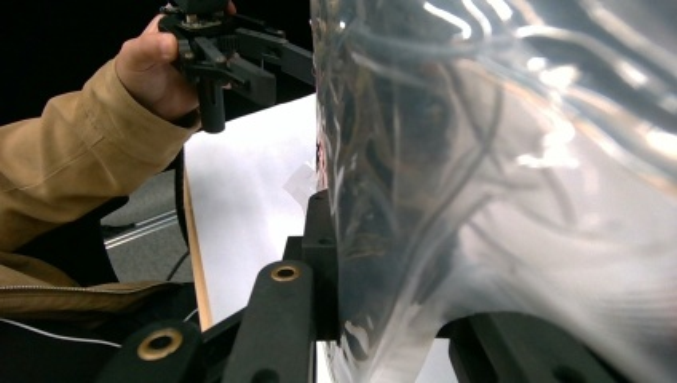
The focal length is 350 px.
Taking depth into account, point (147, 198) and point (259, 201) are 1309 millimeters apart.
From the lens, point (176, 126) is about 358 millimeters away.
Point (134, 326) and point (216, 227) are 157 millimeters apart.
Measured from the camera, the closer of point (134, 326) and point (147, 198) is point (134, 326).
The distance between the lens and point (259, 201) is 446 millimeters.
